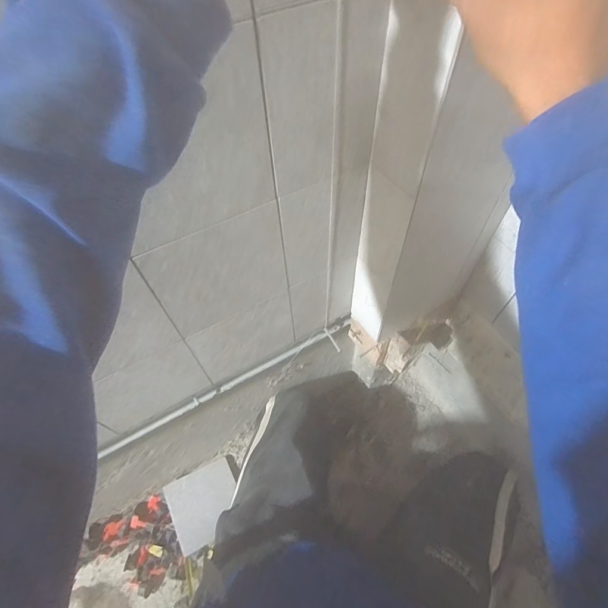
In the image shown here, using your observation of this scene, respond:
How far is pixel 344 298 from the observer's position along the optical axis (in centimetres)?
57.4

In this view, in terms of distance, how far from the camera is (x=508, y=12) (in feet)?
0.584

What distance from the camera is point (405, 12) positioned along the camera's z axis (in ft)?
0.867

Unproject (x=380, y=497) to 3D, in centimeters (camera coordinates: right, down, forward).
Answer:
(16.6, 42.0, 77.3)

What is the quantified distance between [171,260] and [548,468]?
0.344 m

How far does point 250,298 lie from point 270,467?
31.2 centimetres

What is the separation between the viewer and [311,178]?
35.8cm

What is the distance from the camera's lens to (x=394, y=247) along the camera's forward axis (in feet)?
1.352

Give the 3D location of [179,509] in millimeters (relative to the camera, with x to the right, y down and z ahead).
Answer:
(-263, 434, 754)

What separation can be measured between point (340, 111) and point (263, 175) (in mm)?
88

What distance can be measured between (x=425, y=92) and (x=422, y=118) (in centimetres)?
1.9

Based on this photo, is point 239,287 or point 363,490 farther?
point 363,490

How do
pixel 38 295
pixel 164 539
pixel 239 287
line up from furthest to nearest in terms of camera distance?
pixel 164 539 > pixel 239 287 > pixel 38 295

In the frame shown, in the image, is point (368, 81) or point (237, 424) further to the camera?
point (237, 424)

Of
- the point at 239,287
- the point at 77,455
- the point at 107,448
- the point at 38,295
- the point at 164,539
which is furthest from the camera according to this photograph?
the point at 164,539

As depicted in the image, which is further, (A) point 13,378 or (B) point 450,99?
(B) point 450,99

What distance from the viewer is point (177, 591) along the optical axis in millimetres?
704

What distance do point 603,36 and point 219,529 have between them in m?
0.635

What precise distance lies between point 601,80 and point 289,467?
1.933 feet

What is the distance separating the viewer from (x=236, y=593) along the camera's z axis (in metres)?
0.482

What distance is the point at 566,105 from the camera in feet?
0.581

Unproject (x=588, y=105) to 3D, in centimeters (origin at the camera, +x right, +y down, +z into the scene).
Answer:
(13.8, -9.7, 17.4)

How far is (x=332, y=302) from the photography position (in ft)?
1.843
